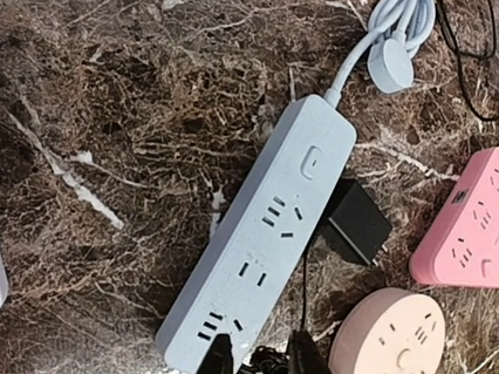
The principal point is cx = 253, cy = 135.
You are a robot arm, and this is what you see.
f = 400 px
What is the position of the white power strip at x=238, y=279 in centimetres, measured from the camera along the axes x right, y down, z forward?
(-0.8, 7.5, 20.0)
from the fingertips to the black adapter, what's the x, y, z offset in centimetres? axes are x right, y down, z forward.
(6.1, 0.4, 14.9)
